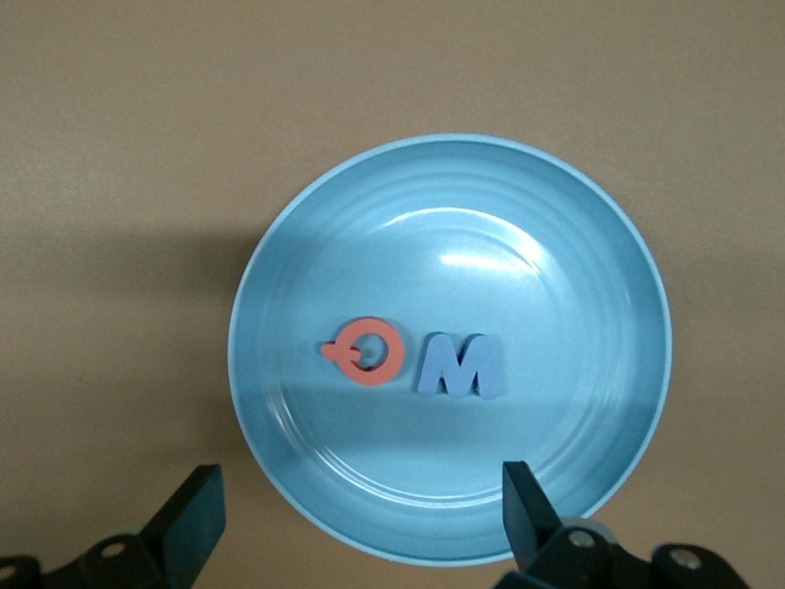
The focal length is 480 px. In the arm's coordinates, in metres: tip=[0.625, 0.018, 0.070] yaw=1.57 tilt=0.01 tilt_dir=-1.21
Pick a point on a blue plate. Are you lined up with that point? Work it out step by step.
Blue plate: pixel (459, 238)
Spot straight below the gripper: (373, 400)
Gap right in the picture ≈ 0.042 m
Gap up in the picture ≈ 0.079 m
Picture right, in the arm's axes = (cos(yaw), sin(yaw)) = (cos(1.57), sin(1.57)) = (0.001, 1.000)
Picture up, in the arm's axes = (-sin(yaw), cos(yaw)) = (-1.000, 0.001)
Move = gap right × picture right + gap up × picture up = 0.042 × (0.001, 1.000) + 0.079 × (-1.000, 0.001) = (-0.079, 0.042) m
Goal = tip + move = (0.625, 0.018) + (-0.079, 0.042) = (0.546, 0.060) m
Length of the move = √((-0.079)² + 0.042²) = 0.089 m
Lined up (within 0.02 m)? 0.089 ≥ 0.02, so no
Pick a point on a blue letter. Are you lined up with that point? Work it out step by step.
Blue letter: pixel (481, 361)
Spot straight below the gripper: (373, 400)
Gap right in the picture ≈ 0.052 m
Gap up in the picture ≈ 0.021 m
Picture right, in the arm's axes = (cos(yaw), sin(yaw)) = (cos(1.57), sin(1.57)) = (0.001, 1.000)
Picture up, in the arm's axes = (-sin(yaw), cos(yaw)) = (-1.000, 0.001)
Move = gap right × picture right + gap up × picture up = 0.052 × (0.001, 1.000) + 0.021 × (-1.000, 0.001) = (-0.021, 0.052) m
Goal = tip + move = (0.625, 0.018) + (-0.021, 0.052) = (0.604, 0.070) m
Length of the move = √((-0.021)² + 0.052²) = 0.056 m
Lined up (within 0.02 m)? 0.056 ≥ 0.02, so no
